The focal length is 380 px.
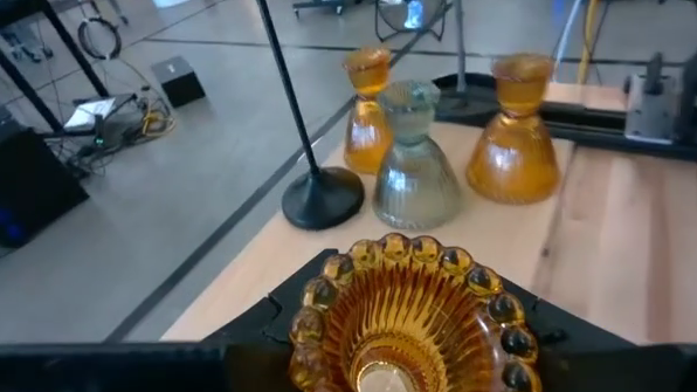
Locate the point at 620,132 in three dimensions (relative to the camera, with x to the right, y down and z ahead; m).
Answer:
(0.370, -0.086, 0.504)

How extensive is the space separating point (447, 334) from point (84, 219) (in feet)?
8.352

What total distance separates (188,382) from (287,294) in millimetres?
41

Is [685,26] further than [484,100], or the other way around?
[685,26]

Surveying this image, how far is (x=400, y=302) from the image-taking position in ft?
0.239

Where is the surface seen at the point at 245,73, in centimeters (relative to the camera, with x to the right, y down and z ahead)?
(-89.4, -106.1, 329.7)

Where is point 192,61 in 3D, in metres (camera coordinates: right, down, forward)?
(-1.540, -1.327, 3.764)

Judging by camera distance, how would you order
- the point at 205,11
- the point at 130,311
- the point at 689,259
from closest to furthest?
the point at 689,259, the point at 130,311, the point at 205,11

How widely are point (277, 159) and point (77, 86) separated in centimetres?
236.3

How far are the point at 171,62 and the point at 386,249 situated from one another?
3.638 m

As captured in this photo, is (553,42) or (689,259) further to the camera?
(553,42)

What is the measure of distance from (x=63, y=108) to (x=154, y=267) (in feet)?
6.954

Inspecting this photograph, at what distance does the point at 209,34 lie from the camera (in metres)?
4.297

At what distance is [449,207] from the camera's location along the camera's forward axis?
0.271m

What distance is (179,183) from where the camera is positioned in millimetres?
2224

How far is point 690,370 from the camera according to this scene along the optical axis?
3.4cm

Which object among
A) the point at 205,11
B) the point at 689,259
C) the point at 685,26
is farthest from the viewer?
the point at 205,11

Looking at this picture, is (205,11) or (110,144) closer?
(110,144)

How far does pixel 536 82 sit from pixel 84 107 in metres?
3.427

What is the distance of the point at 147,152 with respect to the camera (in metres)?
2.567

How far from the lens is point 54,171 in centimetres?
209.0

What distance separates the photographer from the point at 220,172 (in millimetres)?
2229

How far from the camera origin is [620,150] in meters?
0.499
